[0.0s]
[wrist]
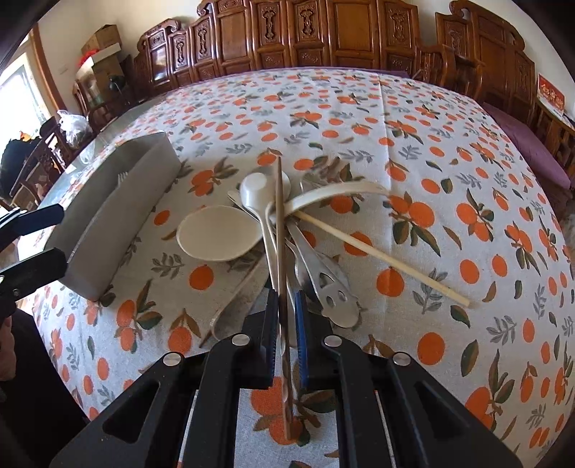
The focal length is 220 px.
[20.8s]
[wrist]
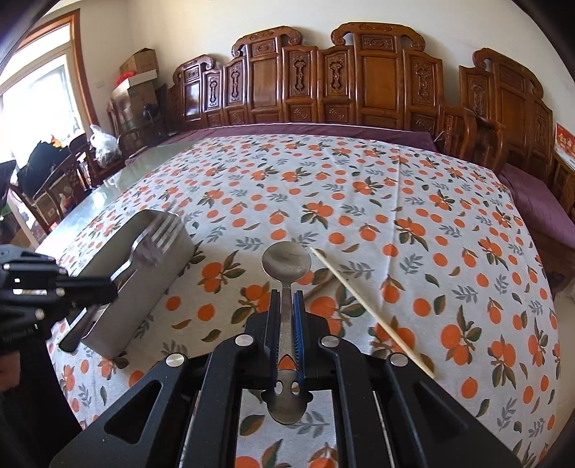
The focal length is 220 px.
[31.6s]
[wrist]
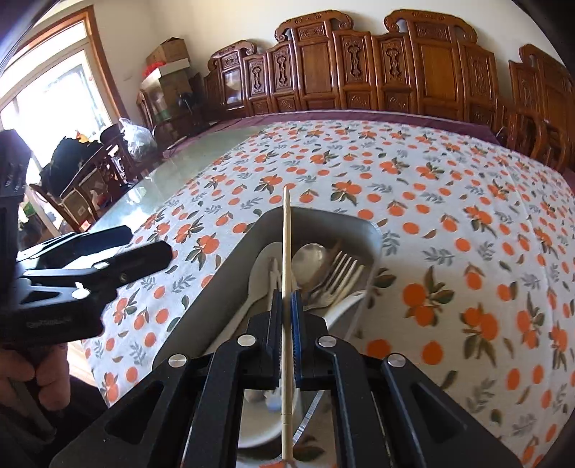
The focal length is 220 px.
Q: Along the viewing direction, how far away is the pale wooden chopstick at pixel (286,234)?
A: Roughly 159 millimeters from the viewpoint.
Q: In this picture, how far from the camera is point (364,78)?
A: The depth is 905 millimeters.
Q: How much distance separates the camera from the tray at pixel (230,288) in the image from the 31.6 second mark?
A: Somewhere near 202 millimeters.
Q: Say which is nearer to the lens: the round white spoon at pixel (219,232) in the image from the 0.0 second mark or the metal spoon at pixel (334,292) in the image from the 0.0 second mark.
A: Pretty sure it's the metal spoon.
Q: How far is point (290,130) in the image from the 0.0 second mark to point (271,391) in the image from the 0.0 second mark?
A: The distance is about 279 millimeters.
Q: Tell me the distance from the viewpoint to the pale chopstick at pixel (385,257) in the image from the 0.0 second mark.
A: It's 145 millimeters away.
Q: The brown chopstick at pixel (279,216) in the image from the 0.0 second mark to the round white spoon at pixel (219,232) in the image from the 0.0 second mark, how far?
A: Around 47 millimeters, point to point.
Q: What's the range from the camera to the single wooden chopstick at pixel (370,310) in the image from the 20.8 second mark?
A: It's roughly 194 millimeters from the lens.
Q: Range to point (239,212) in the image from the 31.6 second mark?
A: 341 millimeters from the camera.
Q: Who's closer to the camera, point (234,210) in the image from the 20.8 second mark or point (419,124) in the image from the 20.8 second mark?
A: Point (234,210) in the image from the 20.8 second mark is nearer the lens.
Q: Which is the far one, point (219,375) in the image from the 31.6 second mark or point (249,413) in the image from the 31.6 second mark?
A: Point (249,413) in the image from the 31.6 second mark.
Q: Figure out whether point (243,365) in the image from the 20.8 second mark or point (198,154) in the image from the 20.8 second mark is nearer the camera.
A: Pretty sure it's point (243,365) in the image from the 20.8 second mark.
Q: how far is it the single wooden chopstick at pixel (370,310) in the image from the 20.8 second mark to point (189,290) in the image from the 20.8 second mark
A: Roughly 202 millimeters in a straight line.
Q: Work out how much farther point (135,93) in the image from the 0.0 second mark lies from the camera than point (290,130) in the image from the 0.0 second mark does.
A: 1011 millimeters farther.
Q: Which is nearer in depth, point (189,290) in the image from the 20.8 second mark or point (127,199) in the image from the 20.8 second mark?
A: That's point (189,290) in the image from the 20.8 second mark.
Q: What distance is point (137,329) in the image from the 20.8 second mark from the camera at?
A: Looks like 205 millimeters.
